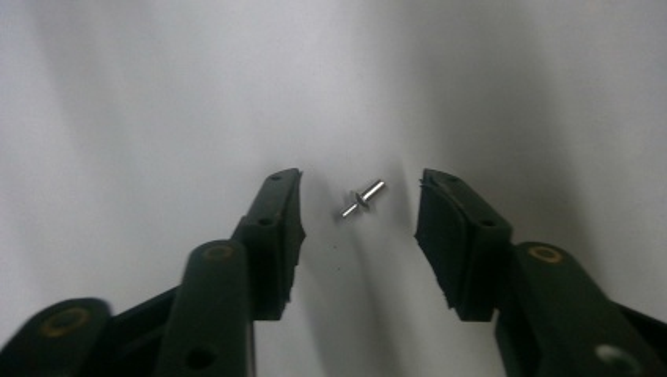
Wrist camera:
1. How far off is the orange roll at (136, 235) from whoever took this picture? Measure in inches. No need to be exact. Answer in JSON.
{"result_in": null}
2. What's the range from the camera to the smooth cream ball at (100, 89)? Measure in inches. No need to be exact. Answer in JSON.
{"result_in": null}
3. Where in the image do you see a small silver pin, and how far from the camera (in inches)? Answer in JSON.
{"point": [362, 198], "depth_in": 5}
